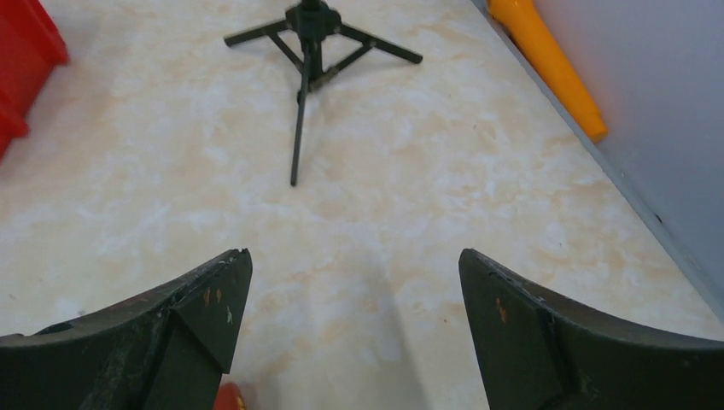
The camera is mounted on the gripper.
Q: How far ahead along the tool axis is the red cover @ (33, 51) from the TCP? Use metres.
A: 0.209 meters
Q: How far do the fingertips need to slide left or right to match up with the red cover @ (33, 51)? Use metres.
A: 0.263 meters to the left
